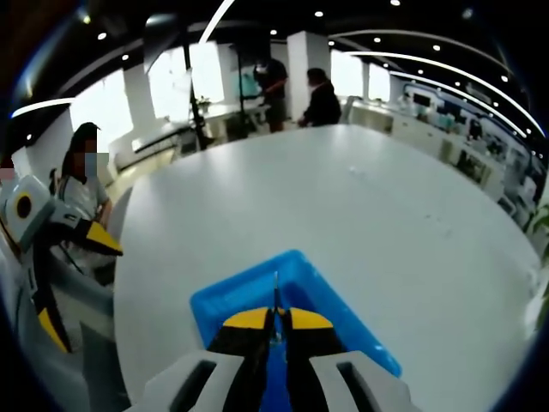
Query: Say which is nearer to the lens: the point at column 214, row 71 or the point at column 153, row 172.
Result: point at column 153, row 172
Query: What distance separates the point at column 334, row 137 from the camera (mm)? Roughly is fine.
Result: 677
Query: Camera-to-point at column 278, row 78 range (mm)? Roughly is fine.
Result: 1671
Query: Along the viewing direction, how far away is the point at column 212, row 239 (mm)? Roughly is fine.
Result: 282
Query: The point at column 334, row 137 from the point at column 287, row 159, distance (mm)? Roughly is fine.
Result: 318
